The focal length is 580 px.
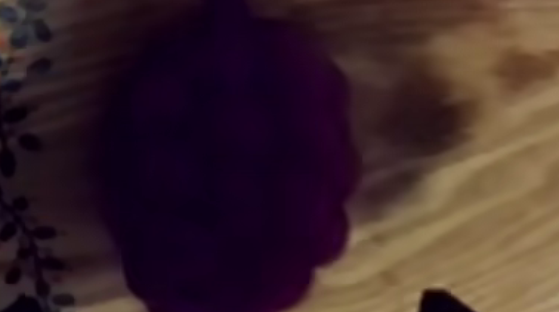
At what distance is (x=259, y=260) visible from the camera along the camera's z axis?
0.14 m

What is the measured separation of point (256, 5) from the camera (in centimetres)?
16.4

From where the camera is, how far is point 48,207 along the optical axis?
0.538 ft

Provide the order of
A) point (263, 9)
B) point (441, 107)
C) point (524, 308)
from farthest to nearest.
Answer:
1. point (524, 308)
2. point (441, 107)
3. point (263, 9)

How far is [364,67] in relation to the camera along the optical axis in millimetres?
177

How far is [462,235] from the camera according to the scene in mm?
201

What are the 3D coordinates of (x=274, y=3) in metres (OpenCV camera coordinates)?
(-0.001, -0.045, 0.165)

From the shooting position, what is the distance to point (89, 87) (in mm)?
157

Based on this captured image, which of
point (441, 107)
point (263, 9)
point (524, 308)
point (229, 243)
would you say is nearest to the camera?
point (229, 243)

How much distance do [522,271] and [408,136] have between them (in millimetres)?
79

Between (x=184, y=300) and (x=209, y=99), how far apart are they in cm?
5.5

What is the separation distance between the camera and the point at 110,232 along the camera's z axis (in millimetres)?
170

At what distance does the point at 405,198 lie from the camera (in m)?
0.19

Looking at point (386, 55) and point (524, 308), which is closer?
point (386, 55)

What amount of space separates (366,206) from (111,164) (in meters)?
0.09

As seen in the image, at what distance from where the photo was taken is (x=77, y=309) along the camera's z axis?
17.5cm

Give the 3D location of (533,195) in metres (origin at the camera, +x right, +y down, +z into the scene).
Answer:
(0.096, 0.014, 0.202)

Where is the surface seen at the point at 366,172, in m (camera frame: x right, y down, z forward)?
(0.028, 0.005, 0.188)

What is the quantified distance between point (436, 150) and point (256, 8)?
7.7 centimetres

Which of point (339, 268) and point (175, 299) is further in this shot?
point (339, 268)

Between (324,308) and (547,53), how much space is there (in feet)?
0.40

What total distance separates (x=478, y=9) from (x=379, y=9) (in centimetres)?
3.5

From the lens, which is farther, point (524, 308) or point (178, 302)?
point (524, 308)
